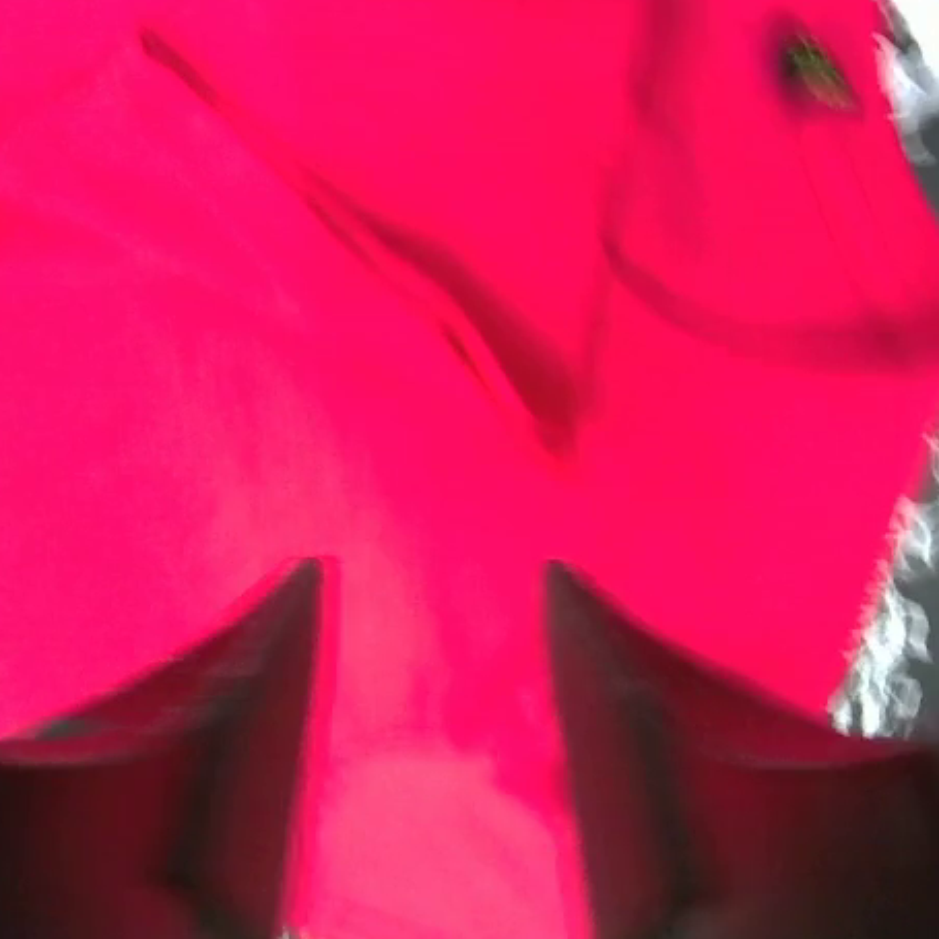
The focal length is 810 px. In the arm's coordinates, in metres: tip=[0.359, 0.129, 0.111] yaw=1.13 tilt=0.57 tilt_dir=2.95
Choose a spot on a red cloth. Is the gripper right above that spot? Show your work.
Red cloth: at (180, 287)
Going straight down, the gripper lands at: (483, 437)
Error right in the picture ≈ -0.087 m
Error up in the picture ≈ 0.043 m
Picture right, in the arm's axes = (cos(yaw), sin(yaw)) = (cos(1.13), sin(1.13)) = (0.427, 0.904)
Picture up, in the arm's axes = (-sin(yaw), cos(yaw)) = (-0.904, 0.427)
Move = error right × picture right + error up × picture up = -0.087 × (0.427, 0.904) + 0.043 × (-0.904, 0.427) = (-0.076, -0.060) m
New position = tip + move = (0.359, 0.129) + (-0.076, -0.060) = (0.283, 0.069) m
Distance to move = √((-0.076)² + (-0.060)²) = 0.097 m
Lined up (within 0.02 m)? 0.097 ≥ 0.02, so no
